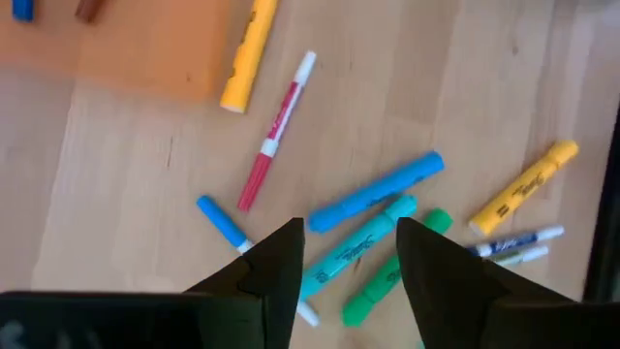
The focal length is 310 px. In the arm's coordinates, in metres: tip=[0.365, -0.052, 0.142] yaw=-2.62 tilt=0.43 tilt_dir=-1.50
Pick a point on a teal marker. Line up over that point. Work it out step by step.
Teal marker: pixel (357, 246)
Spot straight below the gripper: (290, 209)
Gap right in the picture ~ 0.050 m
Gap up in the picture ~ -0.029 m
Picture right, in the arm's axes = (cos(yaw), sin(yaw)) = (cos(-2.62), sin(-2.62)) = (-0.867, -0.498)
Picture up, in the arm's axes = (-sin(yaw), cos(yaw)) = (0.498, -0.867)
Move = gap right * picture right + gap up * picture up = 0.050 * (-0.867, -0.498) + (-0.029) * (0.498, -0.867) = (-0.058, 0.000) m
Goal = tip + move = (0.365, -0.052) + (-0.058, 0.000) = (0.307, -0.052) m
Distance to move = sqrt((-0.058)**2 + 0.000**2) = 0.058 m
Lined up before the move (within 0.02 m)? 0.058 >= 0.02, so no
